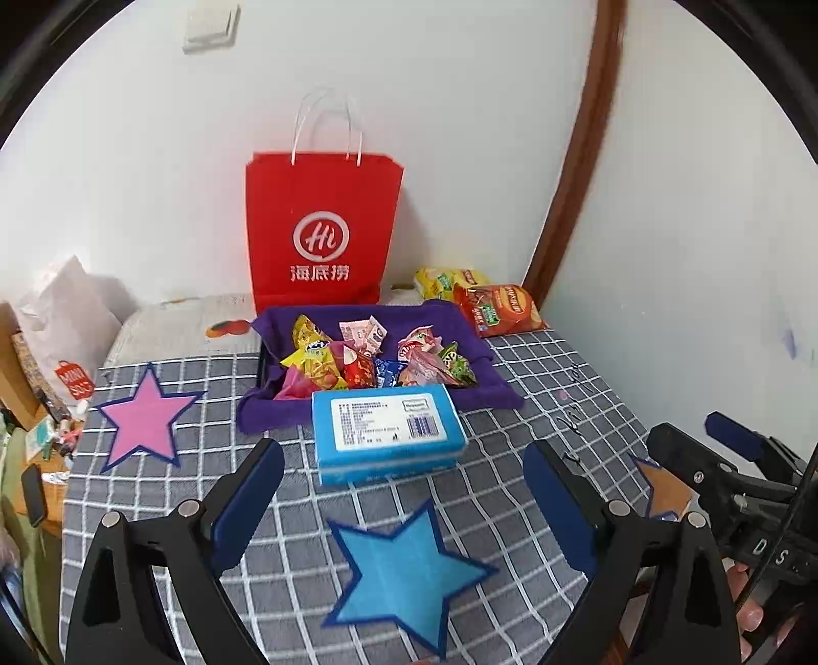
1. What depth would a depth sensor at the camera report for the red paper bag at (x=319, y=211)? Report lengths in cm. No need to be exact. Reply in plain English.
About 41 cm.
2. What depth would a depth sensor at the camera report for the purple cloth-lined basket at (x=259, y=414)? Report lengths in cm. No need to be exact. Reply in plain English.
About 33 cm.
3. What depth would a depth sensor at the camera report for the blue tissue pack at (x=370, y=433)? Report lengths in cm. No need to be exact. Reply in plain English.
About 31 cm.
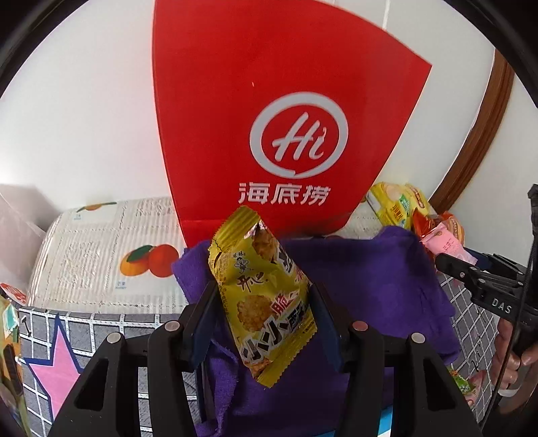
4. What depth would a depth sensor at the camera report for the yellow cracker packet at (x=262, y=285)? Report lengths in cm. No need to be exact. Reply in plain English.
About 9 cm.
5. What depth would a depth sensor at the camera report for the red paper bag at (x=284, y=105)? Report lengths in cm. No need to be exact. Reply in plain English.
About 13 cm.
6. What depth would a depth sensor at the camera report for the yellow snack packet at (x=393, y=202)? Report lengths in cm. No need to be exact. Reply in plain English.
About 32 cm.
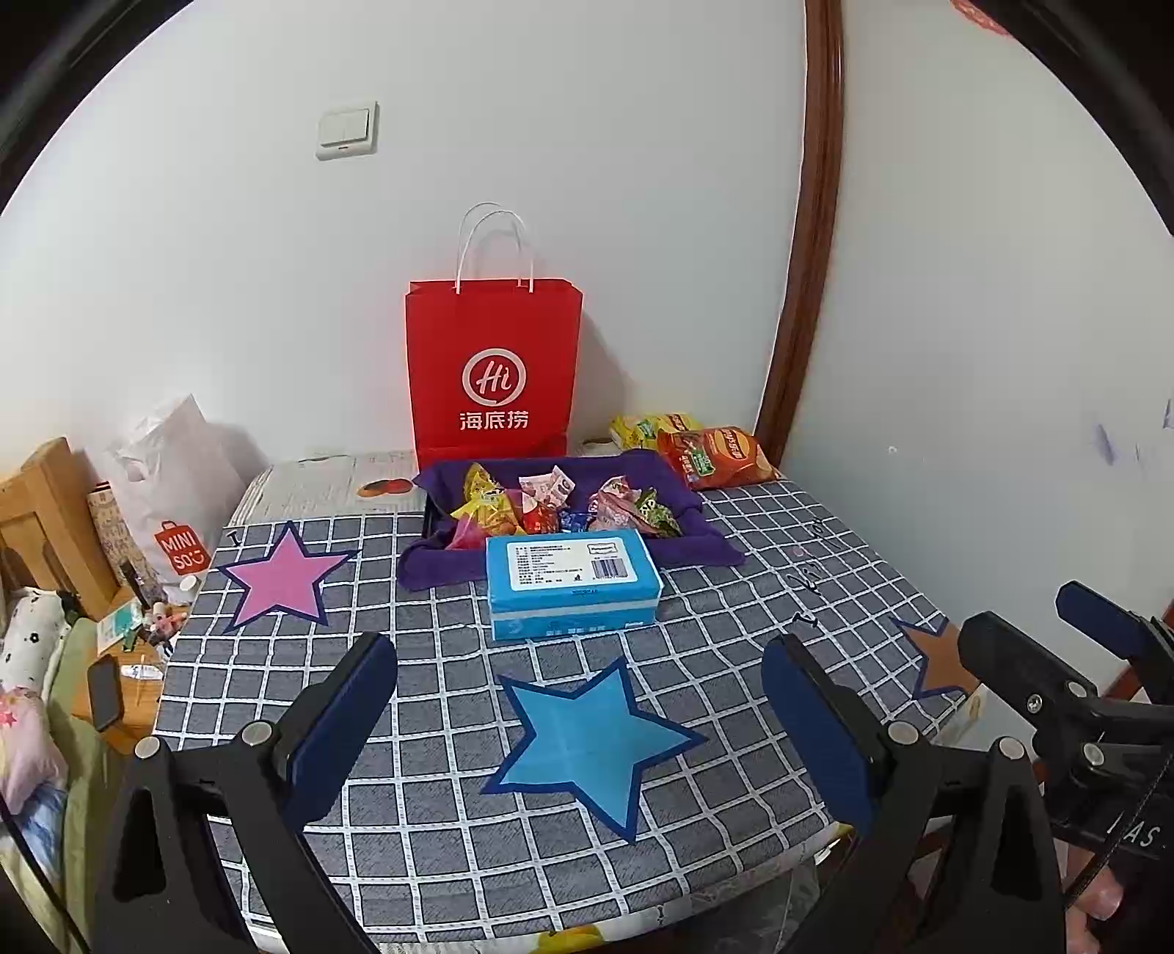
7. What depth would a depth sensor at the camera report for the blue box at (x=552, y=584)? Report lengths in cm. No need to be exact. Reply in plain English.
About 39 cm.
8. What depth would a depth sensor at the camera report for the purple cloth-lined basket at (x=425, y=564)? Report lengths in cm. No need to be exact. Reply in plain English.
About 44 cm.
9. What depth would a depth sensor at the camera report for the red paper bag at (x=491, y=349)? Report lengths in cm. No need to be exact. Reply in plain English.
About 55 cm.
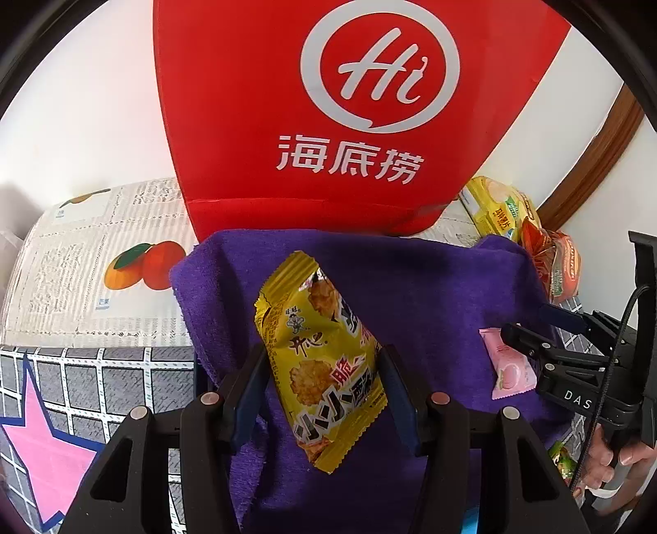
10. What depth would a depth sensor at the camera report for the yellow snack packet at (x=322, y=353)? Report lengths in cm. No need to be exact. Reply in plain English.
About 9 cm.
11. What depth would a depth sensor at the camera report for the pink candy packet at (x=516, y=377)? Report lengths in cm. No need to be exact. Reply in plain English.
About 17 cm.
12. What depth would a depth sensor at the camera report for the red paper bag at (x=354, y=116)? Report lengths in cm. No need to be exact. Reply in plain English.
About 11 cm.
